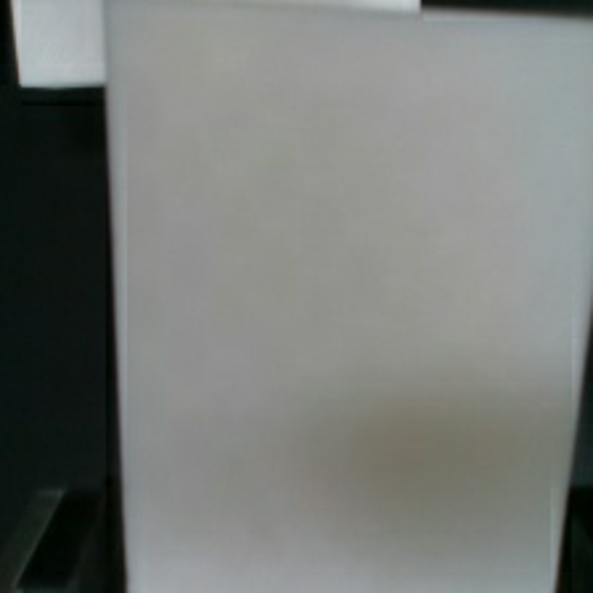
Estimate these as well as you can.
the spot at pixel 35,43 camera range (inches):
7
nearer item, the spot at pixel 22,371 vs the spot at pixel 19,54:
spot at pixel 19,54
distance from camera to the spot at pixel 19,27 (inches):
7
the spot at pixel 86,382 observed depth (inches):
9
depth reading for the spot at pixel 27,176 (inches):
8
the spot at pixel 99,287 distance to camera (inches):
9
